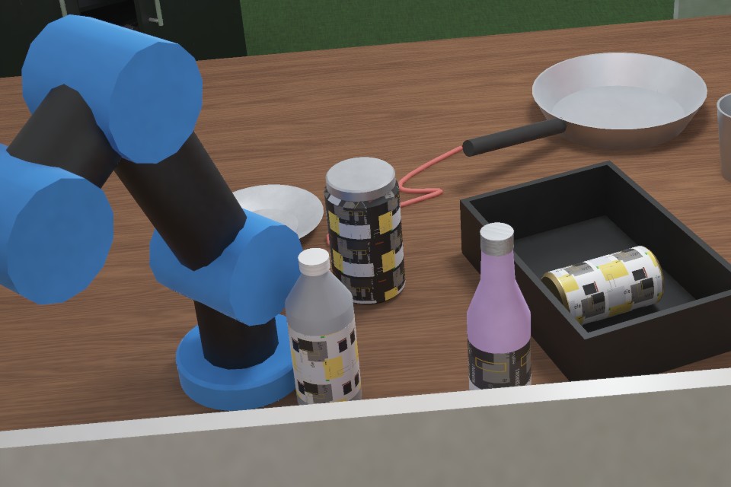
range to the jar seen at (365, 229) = 1.39 metres
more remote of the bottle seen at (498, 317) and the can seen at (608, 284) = The can
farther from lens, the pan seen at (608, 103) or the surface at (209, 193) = The pan seen at (608, 103)
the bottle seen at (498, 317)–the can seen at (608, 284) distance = 0.24 metres
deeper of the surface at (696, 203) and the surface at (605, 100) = The surface at (605, 100)
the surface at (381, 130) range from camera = 1.81 metres
